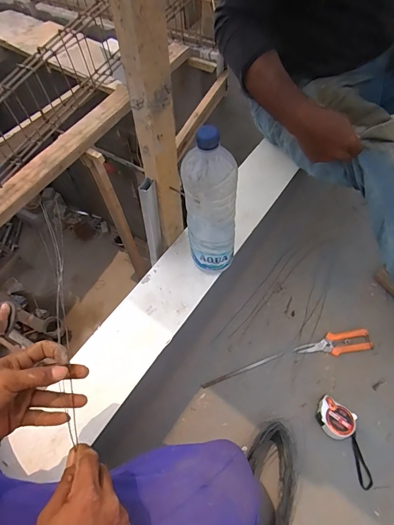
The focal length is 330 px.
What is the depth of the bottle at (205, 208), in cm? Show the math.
Edges: (209, 124), (209, 273)
True span ≈ 25.1 cm
Span in pixels = 273 - 124 = 149 px
Depth = focal length * true span / span in pixels = 330 * 25.1 / 149 = 55.6 cm
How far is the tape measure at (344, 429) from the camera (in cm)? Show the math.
Edges: (318, 403), (373, 484)
True span ≈ 20.4 cm
Span in pixels = sqrt((373 - 318)^2 + (484 - 403)^2) = 98 px
Depth = focal length * true span / span in pixels = 330 * 20.4 / 98 = 68.7 cm
